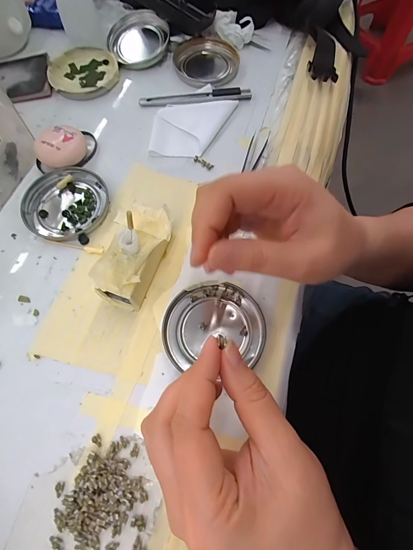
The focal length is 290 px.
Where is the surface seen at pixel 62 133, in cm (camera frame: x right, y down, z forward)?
(-14.2, -14.0, 28.2)

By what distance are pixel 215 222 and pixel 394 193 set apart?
6.300 feet

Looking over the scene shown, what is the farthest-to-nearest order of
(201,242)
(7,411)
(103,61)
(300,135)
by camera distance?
(103,61) > (300,135) > (7,411) > (201,242)

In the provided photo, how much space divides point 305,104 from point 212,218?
0.817 ft

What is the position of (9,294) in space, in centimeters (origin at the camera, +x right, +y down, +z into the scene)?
(-16.9, 1.7, 24.6)

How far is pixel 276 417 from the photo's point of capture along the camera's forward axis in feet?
0.471

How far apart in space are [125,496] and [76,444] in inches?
1.93

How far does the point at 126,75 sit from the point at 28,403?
0.362 meters

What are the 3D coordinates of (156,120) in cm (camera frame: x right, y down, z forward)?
(-5.5, -16.9, 31.4)

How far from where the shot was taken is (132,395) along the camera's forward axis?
0.712 ft

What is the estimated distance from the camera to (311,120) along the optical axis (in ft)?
1.009

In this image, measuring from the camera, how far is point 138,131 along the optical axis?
1.035 ft

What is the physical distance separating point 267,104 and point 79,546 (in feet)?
1.399

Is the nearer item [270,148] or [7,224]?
[7,224]

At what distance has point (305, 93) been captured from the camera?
31.7cm

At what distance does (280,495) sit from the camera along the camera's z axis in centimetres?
13.0

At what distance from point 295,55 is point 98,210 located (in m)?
0.319

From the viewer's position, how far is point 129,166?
29.4 cm

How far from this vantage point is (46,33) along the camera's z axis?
386mm

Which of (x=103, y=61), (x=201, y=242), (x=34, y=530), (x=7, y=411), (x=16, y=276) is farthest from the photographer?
(x=103, y=61)

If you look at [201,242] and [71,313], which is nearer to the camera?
[201,242]

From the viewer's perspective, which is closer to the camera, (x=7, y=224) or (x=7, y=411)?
(x=7, y=411)

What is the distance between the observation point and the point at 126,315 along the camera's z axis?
238 mm
